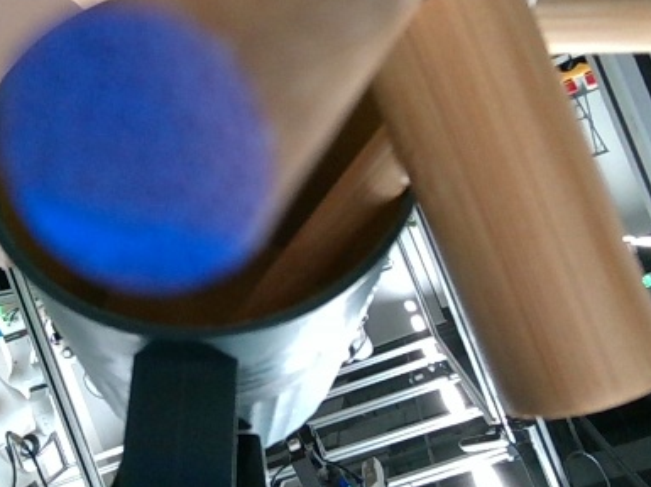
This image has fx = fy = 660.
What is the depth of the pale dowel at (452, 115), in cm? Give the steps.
Physical size ≈ 2.2 cm
Edge pixels: (394, 141), (554, 73)
Size in the image = √((554 - 394)² + (141 - 73)²) = 174 px
Distance from the camera = focal length · physical size / size in the image = 660 · 2.2 / 174 = 8.3 cm
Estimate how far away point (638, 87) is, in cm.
45.5
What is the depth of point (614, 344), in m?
0.082
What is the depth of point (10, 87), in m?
0.114
